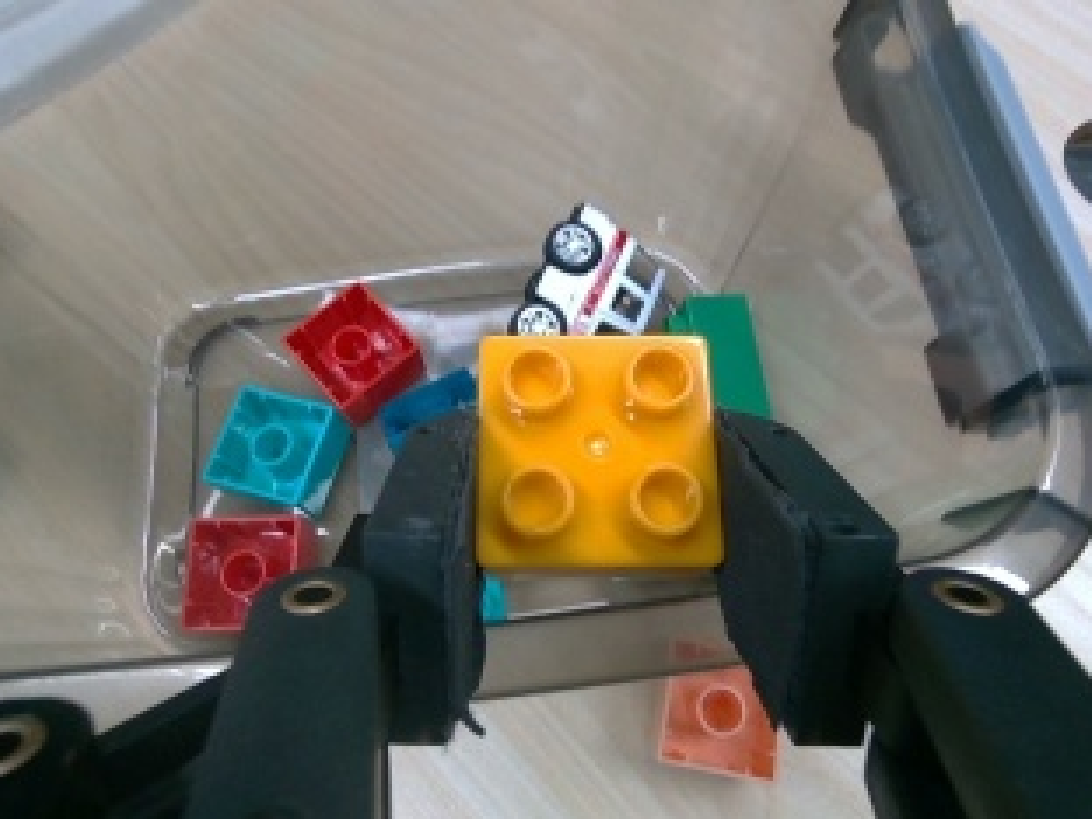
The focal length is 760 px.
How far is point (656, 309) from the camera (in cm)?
23.8
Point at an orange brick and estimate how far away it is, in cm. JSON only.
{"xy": [719, 719], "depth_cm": 20.4}
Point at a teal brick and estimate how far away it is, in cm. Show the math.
Pixel: (278, 442)
Edge pixels: (221, 432), (339, 464)
Apparent span = √((339 - 221)² + (464 - 432)²) = 122 px
Real span ≈ 3.7 cm
Distance = focal length × real span / apparent span = 760 × 3.7 / 122 = 23.0 cm
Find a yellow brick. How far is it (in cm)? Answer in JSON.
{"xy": [596, 453], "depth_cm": 9.7}
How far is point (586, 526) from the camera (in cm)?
9.2
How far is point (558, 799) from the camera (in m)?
0.218
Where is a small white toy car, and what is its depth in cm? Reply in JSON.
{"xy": [596, 267], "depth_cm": 22.7}
